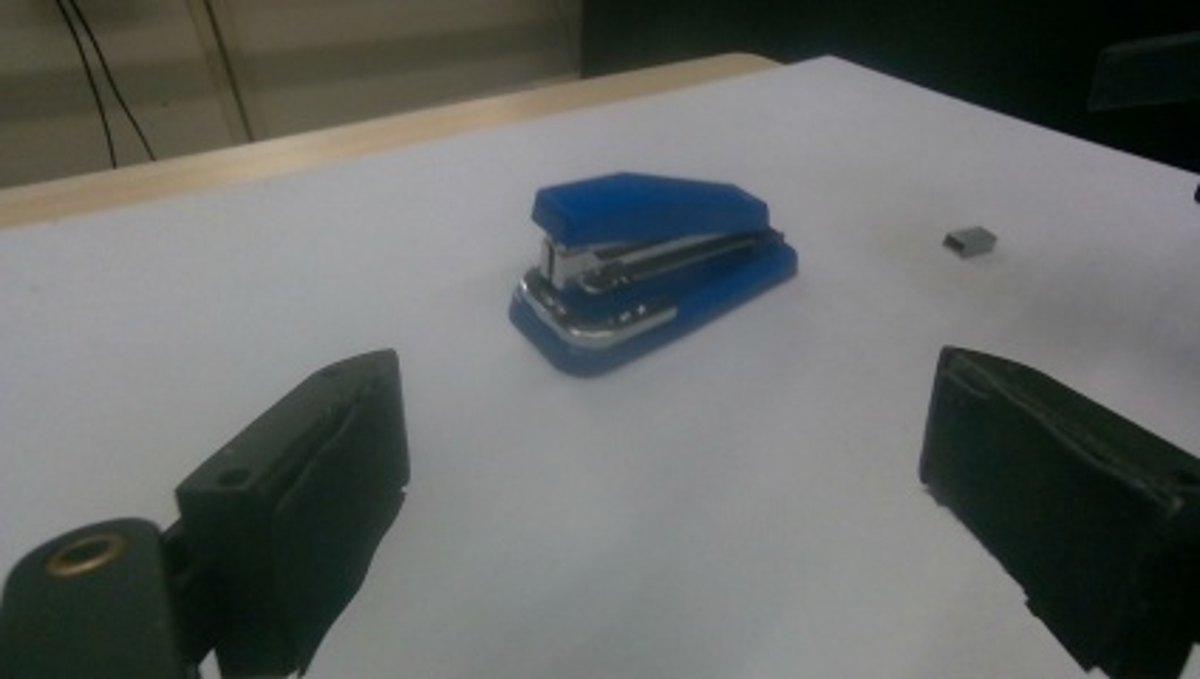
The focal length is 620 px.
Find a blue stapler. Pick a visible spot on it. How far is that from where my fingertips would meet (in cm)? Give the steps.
Where the fingertips would meet: pixel (652, 380), depth ≈ 11.4 cm
Blue stapler: pixel (663, 247), depth ≈ 24.9 cm
Ahead = object depth - fingertip depth = 24.9 - 11.4 = 13.5 cm
Right of the fingertips ≈ 1.6 cm
Down from the fingertips ≈ -4.5 cm
Total distance = √(ahead² + right² + down²) = √(13.5² + 1.6² + (-4.5)²) = 14.3 cm
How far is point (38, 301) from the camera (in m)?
0.244
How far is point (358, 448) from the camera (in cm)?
7.7
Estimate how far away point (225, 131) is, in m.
1.279
